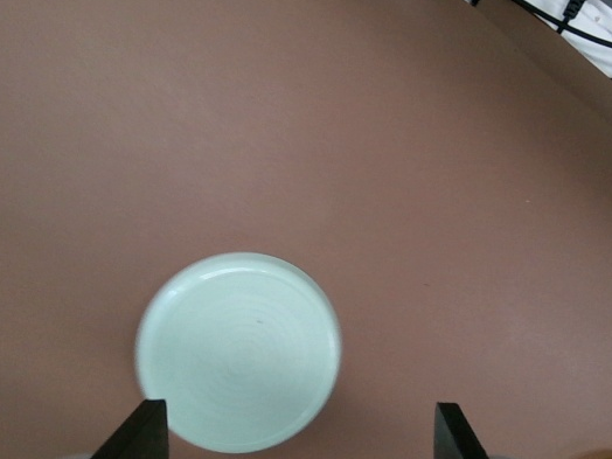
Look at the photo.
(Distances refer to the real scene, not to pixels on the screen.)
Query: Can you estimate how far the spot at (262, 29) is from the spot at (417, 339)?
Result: 0.327 m
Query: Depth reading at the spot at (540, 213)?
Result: 0.459 m
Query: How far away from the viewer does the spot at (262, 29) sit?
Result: 0.417 m
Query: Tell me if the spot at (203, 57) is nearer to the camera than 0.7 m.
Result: yep
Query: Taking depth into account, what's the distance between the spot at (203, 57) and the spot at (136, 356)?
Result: 0.270 m
